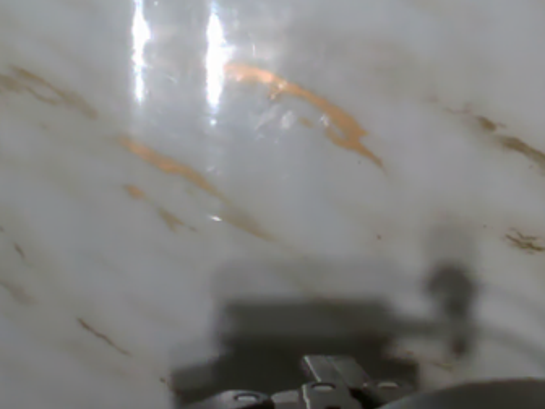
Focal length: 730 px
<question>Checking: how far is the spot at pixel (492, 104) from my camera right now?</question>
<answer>About 44 centimeters</answer>
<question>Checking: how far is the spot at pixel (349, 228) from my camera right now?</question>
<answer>About 44 centimeters</answer>
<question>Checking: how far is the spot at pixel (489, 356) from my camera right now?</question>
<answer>About 45 centimeters</answer>
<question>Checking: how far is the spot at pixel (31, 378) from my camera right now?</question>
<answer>About 43 centimeters</answer>
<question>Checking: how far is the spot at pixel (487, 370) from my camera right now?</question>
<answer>About 45 centimeters</answer>
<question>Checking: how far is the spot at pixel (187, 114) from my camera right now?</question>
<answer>About 43 centimeters</answer>
